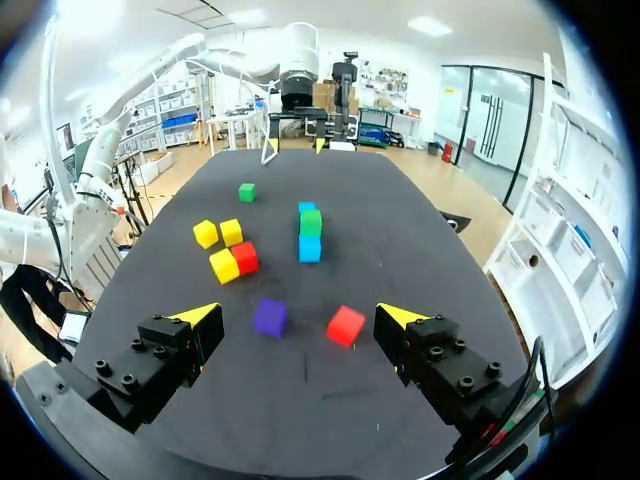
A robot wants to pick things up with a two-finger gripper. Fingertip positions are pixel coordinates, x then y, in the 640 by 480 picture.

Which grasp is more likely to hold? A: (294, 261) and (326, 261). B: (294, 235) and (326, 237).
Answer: B

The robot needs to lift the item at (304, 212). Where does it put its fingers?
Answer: [[292, 237], [327, 237]]

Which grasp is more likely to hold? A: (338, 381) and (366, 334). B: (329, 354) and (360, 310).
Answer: B

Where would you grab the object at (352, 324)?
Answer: [[324, 320], [365, 340]]

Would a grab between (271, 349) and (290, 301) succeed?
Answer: Yes

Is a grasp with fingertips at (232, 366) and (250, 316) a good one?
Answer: No

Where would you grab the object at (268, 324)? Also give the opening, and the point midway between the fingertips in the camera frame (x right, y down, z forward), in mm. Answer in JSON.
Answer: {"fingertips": [[251, 317], [294, 327]], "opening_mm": 52, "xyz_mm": [-39, 101, 222]}

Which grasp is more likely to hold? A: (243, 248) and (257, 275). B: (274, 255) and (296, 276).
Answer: A

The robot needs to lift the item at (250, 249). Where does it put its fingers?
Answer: [[206, 267], [265, 268]]

